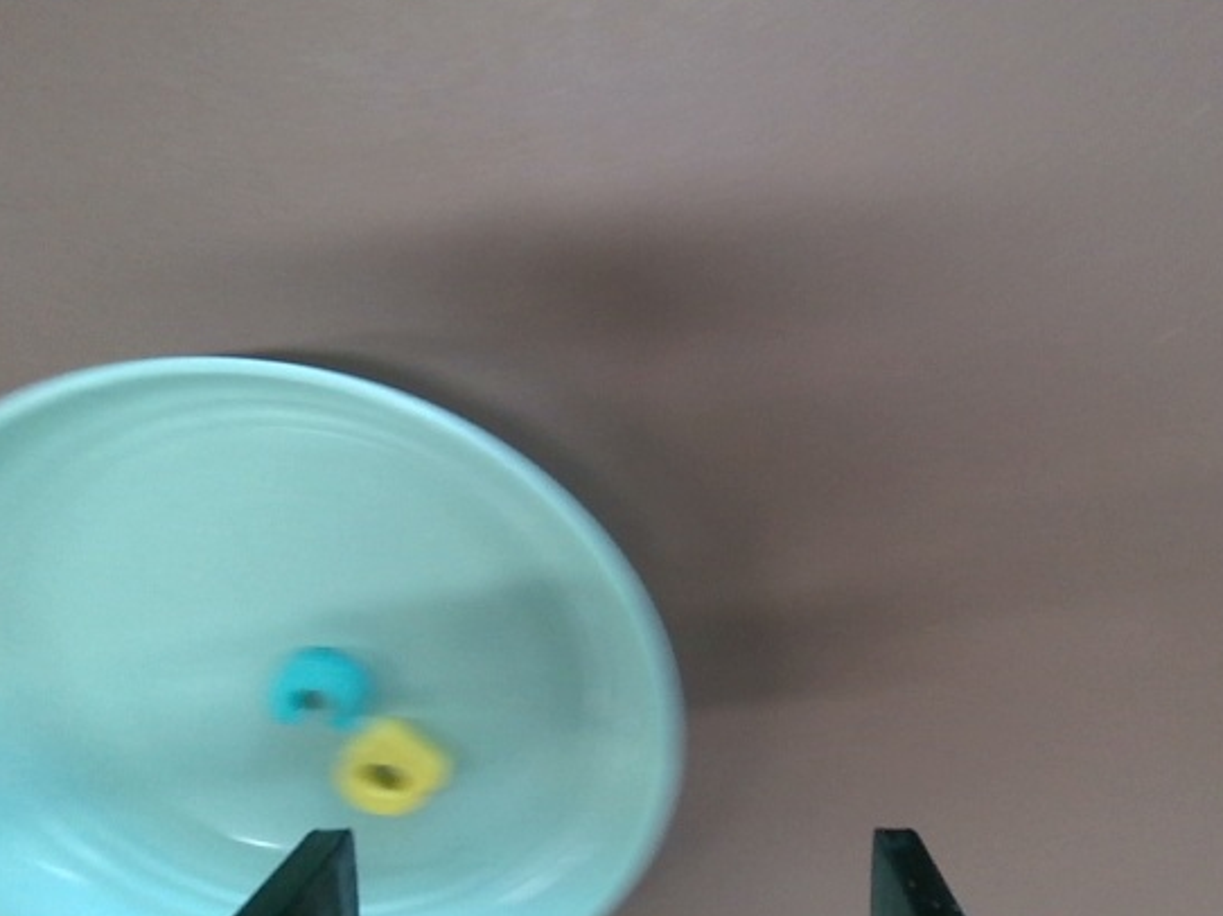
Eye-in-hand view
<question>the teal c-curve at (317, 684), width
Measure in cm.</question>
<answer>2.5</answer>
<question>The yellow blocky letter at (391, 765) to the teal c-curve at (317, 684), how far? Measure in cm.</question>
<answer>3.3</answer>
